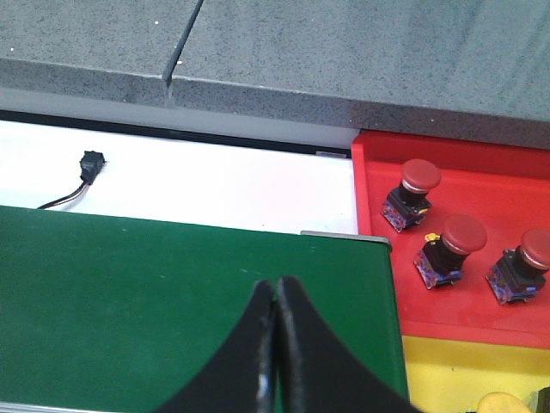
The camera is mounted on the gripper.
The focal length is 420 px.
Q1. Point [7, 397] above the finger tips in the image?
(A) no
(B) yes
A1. A

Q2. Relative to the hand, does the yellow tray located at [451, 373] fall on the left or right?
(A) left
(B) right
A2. B

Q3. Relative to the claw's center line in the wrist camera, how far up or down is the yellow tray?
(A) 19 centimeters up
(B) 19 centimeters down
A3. B

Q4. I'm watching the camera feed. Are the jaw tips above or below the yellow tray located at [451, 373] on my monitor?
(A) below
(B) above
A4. B

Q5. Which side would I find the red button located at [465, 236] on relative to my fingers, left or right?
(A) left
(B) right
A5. B

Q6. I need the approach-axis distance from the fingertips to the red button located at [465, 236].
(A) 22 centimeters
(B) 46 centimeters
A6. A

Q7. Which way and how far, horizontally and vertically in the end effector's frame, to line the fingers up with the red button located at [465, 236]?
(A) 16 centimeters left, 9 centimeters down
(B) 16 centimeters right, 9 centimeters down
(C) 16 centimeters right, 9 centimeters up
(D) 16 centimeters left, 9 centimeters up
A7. B

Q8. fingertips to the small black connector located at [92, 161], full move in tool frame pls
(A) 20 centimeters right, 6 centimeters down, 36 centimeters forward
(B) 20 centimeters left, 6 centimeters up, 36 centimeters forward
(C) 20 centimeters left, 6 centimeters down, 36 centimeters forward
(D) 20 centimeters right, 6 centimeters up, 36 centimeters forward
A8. C

